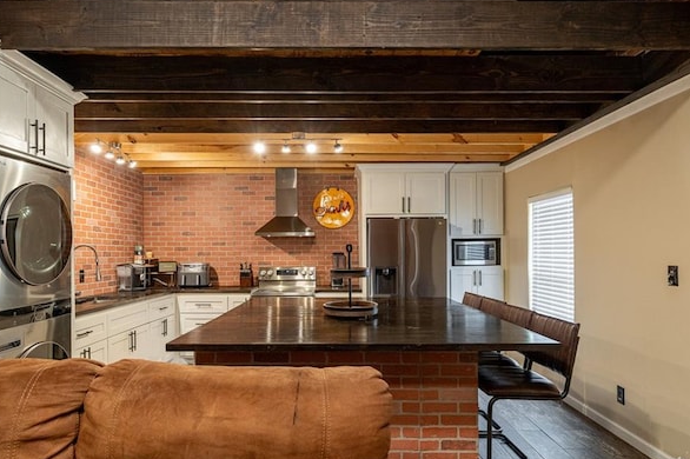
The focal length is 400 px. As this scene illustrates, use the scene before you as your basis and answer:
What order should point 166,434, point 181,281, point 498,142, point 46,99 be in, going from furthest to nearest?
1. point 181,281
2. point 498,142
3. point 46,99
4. point 166,434

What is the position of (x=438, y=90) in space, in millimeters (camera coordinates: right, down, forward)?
(590, -881, 2567)

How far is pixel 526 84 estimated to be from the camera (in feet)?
8.51

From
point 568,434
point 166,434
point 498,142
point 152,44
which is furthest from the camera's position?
point 498,142

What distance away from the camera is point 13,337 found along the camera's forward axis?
79.3 inches

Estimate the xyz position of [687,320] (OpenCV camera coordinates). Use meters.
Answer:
(1.95, 0.52, 2.32)

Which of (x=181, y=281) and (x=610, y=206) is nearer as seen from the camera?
(x=610, y=206)

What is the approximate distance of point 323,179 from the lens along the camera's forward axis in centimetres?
556

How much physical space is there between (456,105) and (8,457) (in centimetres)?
315

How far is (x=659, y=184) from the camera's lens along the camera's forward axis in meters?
2.55

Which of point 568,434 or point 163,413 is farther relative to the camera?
point 568,434

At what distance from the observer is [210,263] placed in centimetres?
550

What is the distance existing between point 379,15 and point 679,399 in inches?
107

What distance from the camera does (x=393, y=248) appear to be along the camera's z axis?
191 inches

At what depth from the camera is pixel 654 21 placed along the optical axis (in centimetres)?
192

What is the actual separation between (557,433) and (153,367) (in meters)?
2.98

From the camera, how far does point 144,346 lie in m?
4.07

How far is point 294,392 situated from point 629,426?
2872 millimetres

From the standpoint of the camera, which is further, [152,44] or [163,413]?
[152,44]

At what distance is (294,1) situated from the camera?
1.87m

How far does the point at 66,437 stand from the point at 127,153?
407 cm

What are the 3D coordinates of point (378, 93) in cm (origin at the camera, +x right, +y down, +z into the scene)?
(21, -87, 259)

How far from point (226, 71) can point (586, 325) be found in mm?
3337
